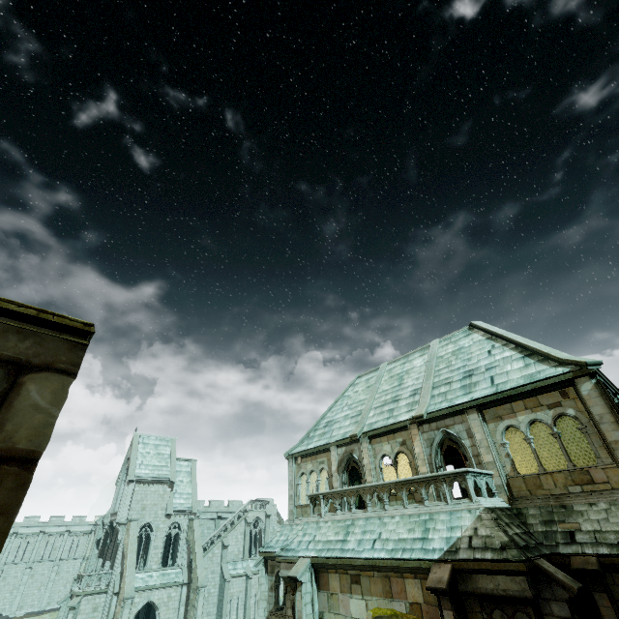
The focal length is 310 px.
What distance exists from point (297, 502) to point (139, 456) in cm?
2706

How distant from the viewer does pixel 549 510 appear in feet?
35.9

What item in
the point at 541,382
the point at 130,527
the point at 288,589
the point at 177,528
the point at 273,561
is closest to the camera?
the point at 541,382

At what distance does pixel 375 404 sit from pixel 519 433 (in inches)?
490

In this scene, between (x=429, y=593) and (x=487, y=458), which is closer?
(x=429, y=593)

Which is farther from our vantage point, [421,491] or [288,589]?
[288,589]

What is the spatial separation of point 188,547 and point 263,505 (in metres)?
11.8

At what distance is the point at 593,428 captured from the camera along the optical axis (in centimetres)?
1112

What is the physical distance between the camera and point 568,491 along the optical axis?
11.0 meters

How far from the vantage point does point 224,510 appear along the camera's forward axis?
155 feet

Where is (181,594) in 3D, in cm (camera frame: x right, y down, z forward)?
(-1377, 3060, 3325)

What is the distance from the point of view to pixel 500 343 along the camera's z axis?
1653 centimetres

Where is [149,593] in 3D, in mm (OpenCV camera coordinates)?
(-16493, 29250, 31891)

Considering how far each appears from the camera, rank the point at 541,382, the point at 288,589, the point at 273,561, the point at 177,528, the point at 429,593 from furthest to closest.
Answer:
the point at 177,528
the point at 273,561
the point at 288,589
the point at 541,382
the point at 429,593

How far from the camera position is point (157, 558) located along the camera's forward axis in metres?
34.1

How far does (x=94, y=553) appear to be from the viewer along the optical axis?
38.3 m

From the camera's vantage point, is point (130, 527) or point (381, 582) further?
point (130, 527)

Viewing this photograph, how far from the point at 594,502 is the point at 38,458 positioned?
49.4 feet

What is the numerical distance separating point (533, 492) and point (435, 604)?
5400mm

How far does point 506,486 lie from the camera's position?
40.6 feet

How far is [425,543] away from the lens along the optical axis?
11008 mm

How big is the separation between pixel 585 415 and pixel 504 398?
104 inches

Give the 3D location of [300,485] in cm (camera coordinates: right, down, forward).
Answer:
(-63, 1196, 2109)
